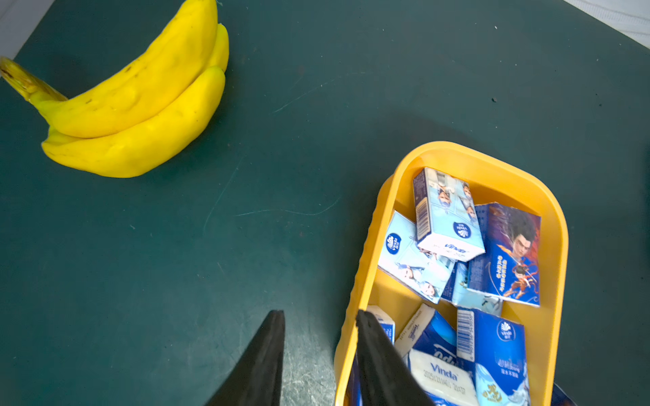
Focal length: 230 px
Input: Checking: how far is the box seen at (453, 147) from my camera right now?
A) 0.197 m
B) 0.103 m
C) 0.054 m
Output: A
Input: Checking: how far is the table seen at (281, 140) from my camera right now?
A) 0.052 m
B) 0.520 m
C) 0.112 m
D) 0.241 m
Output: D
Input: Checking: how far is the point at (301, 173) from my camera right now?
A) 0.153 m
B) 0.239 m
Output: B
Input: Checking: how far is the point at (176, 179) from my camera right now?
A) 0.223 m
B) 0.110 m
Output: A
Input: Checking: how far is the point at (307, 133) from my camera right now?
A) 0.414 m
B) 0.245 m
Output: B
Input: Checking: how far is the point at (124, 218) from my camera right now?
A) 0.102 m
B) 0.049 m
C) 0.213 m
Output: C
